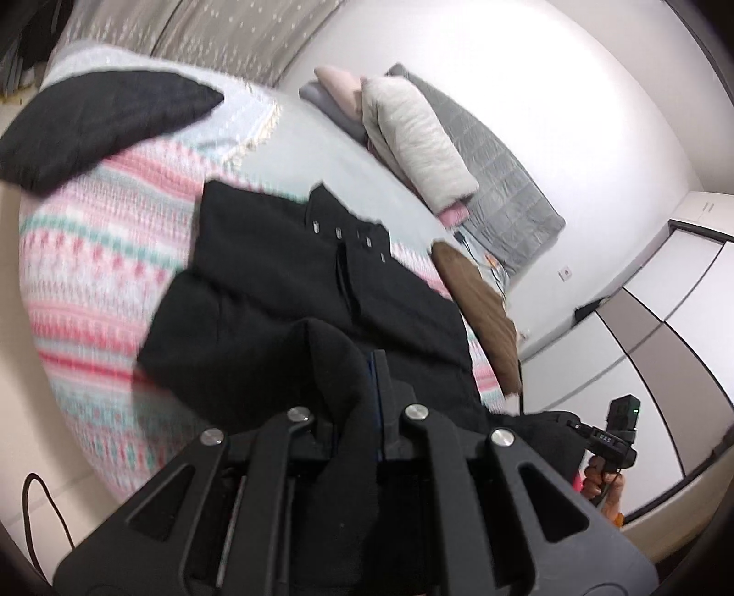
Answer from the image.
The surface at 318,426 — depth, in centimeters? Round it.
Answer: Maybe 8 cm.
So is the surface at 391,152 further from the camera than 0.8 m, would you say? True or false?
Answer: true
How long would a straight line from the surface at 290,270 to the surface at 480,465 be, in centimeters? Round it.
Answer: Around 33 cm, point to point.
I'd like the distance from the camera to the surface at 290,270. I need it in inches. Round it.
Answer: Close to 14 in.
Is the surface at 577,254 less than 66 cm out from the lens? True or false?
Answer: false
